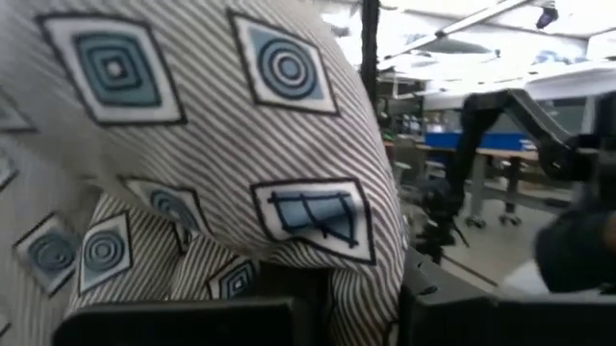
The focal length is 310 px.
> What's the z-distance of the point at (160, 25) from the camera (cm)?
about 6.0 centimeters
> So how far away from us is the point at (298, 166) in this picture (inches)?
about 2.7 inches
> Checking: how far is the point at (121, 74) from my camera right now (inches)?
about 2.4 inches
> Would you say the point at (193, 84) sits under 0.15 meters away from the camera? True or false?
true
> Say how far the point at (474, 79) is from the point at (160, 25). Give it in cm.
about 487.3 centimeters
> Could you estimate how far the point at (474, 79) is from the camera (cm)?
about 418.5 centimeters
